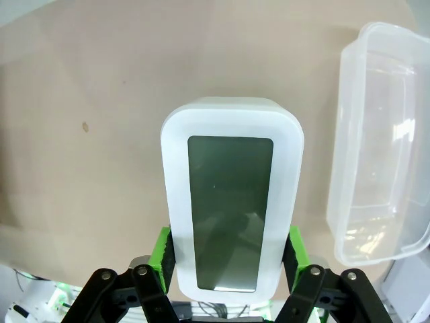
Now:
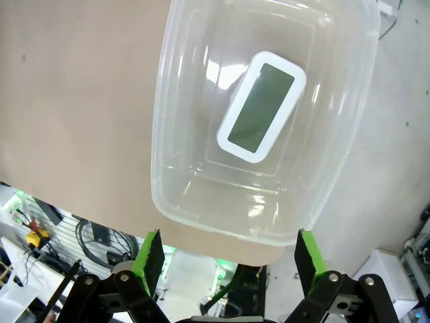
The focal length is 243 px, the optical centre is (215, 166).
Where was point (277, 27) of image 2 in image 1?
[385, 82]
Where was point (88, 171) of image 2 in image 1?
hidden
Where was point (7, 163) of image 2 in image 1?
[62, 260]
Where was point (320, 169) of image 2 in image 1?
[426, 187]
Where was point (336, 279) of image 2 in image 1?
on the gripper
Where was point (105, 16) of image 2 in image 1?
[222, 72]
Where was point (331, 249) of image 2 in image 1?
hidden
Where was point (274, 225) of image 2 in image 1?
[407, 240]
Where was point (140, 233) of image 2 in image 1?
hidden
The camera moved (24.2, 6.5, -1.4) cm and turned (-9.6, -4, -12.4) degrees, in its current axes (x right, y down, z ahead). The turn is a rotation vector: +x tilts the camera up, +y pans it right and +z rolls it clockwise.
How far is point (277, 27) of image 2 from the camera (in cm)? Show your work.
Same point in image 1: (385, 82)
Lens distortion: too large to triangulate
Depth by eye: about 28.3 cm
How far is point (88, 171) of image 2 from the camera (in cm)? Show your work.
Same point in image 1: hidden, so can't triangulate
Depth by eye: about 44.1 cm
